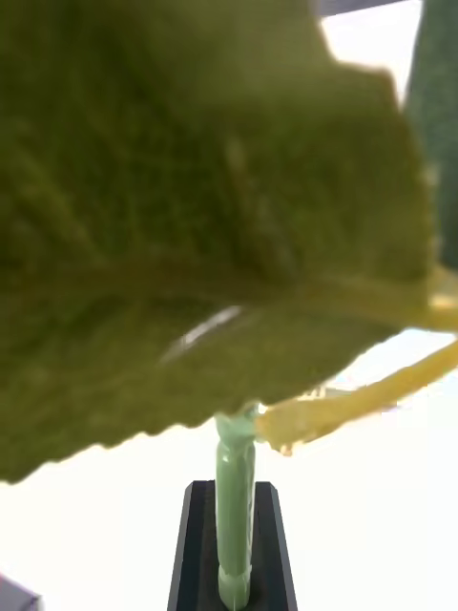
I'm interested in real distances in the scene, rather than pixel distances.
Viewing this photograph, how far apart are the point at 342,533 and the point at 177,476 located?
18.2 centimetres

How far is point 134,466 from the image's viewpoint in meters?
0.45

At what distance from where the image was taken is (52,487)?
0.50m

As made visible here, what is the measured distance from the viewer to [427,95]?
1.095 ft

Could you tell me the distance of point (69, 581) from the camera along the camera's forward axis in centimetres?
48.8

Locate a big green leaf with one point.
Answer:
(191, 240)

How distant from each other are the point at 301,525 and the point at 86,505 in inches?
10.88

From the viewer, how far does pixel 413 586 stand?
13.22 inches

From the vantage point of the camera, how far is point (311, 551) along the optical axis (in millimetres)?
370

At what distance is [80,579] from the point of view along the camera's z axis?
0.48 meters

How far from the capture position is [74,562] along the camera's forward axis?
485 millimetres

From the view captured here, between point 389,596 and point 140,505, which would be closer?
point 389,596

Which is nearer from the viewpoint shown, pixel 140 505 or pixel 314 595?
pixel 314 595

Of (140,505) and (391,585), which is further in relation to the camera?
(140,505)

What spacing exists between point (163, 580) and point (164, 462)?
139 mm

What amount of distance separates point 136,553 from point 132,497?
66 mm

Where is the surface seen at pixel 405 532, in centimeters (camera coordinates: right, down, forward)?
(16.7, 20.9, 34.3)

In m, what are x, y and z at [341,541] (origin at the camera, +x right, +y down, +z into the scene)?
(0.114, 0.229, 0.361)
